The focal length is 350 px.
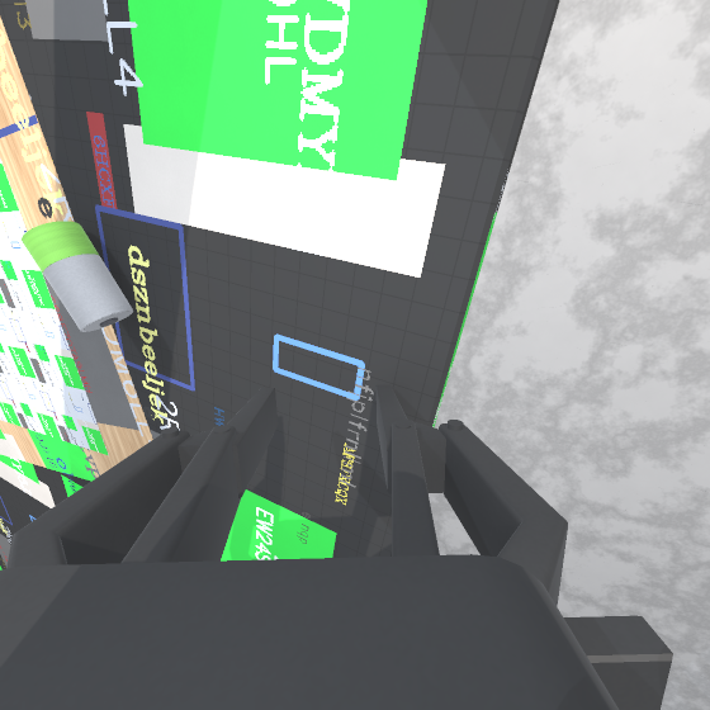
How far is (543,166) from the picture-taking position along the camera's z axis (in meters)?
0.595

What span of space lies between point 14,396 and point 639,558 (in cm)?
112.1

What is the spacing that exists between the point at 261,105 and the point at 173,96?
1.67 inches

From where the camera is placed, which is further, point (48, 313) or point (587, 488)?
point (587, 488)

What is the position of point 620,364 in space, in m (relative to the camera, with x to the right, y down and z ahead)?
(0.499, 0.018, 0.657)

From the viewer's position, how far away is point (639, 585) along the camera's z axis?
31.57 inches

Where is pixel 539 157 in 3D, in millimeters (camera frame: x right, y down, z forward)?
(313, -334, 593)

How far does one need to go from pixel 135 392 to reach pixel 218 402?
7.0 cm

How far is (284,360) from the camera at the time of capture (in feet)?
0.546

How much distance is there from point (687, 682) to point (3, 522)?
143.3 centimetres

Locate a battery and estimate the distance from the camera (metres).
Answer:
[77,274], 0.171 metres

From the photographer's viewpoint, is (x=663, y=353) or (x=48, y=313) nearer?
(x=48, y=313)

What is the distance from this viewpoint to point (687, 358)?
613 mm

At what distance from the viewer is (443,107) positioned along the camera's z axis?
0.106 metres

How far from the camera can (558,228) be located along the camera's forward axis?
2.028ft

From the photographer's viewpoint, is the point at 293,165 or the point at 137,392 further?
the point at 137,392

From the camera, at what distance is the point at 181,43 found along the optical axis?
130 mm

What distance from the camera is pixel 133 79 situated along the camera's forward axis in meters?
0.144
